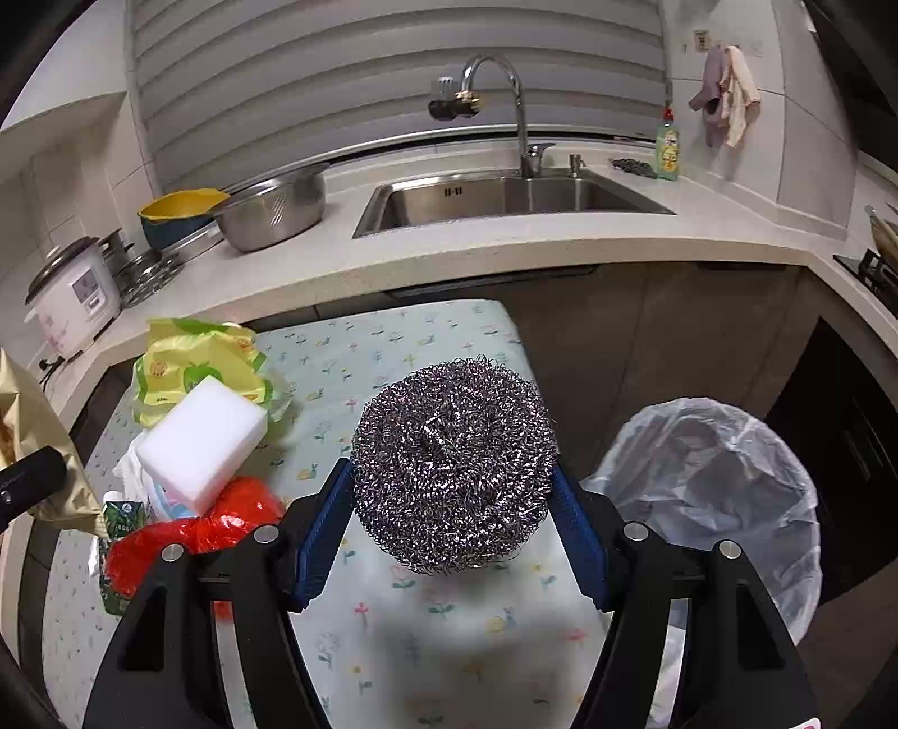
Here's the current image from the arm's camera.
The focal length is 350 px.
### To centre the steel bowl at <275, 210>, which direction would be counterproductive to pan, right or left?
Right

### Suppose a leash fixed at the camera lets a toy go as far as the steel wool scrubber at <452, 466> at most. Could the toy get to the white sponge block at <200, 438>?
No

